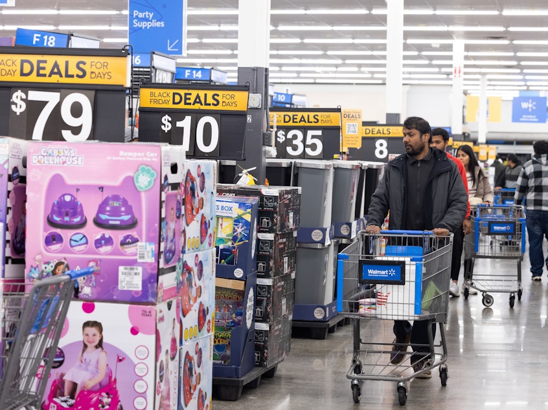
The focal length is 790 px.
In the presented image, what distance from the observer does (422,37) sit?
2042cm

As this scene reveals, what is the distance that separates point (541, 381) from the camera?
5488mm

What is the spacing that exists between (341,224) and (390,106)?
6665 mm

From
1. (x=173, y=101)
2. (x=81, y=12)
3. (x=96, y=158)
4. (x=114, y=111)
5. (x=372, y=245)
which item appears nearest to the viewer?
(x=96, y=158)

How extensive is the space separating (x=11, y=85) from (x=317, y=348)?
333cm

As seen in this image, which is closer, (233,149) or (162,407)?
(162,407)

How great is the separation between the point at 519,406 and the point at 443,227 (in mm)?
1206

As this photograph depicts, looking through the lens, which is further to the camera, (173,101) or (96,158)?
(173,101)

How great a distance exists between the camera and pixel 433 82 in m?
31.4

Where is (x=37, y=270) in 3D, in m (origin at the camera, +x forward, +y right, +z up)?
(3.09, -0.93, -0.26)

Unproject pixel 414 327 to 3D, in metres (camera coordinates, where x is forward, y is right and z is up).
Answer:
(5.38, 0.96, -0.84)

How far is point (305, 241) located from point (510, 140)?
33201 millimetres

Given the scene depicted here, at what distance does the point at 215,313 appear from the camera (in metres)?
4.84

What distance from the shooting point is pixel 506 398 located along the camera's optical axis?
16.5 ft

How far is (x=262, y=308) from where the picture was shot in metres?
5.06

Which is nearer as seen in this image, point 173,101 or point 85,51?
point 85,51

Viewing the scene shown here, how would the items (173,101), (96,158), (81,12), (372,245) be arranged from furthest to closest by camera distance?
(81,12)
(173,101)
(372,245)
(96,158)

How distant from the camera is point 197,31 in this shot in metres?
20.2

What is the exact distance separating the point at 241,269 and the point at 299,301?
6.91 feet

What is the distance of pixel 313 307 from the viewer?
6.77 m

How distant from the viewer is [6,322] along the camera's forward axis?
285 centimetres

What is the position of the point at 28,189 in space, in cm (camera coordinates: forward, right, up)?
(310, -97, 6)

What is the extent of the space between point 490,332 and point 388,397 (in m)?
2.54
